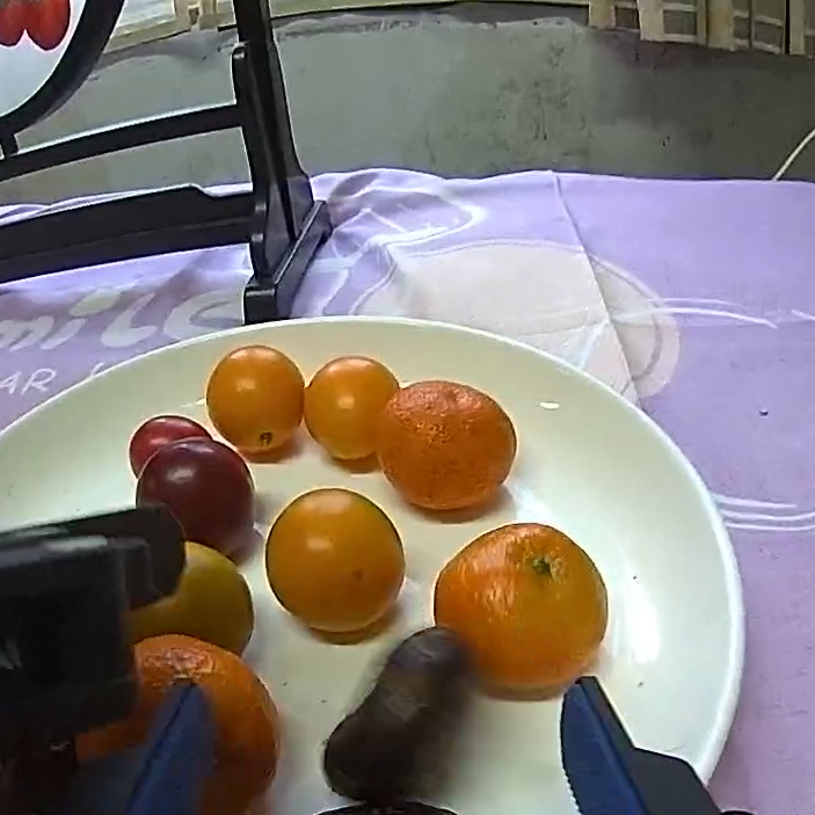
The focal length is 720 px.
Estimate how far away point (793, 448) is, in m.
0.235
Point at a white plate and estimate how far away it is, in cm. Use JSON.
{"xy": [594, 471], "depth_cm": 22.1}
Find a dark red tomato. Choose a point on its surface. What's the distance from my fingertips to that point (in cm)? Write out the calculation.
Where the fingertips would meet: pixel (394, 707), depth ≈ 12.9 cm
Dark red tomato: pixel (201, 481), depth ≈ 20.4 cm
Ahead = object depth - fingertip depth = 20.4 - 12.9 = 7.5 cm
Right of the fingertips ≈ -5.6 cm
Down from the fingertips ≈ -4.5 cm
Distance = √(ahead² + right² + down²) = √(7.5² + (-5.6)² + (-4.5)²) = 10.4 cm
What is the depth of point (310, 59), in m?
0.853
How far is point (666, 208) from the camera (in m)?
0.399
